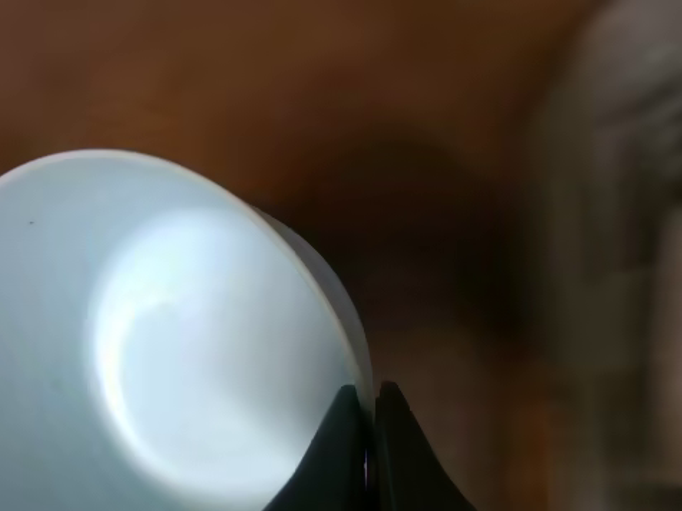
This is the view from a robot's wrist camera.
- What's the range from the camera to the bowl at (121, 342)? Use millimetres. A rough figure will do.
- It's about 147 mm away.
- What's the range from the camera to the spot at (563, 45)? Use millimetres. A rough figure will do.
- It's about 329 mm away.
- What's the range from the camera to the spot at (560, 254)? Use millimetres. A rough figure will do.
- It's about 280 mm away.
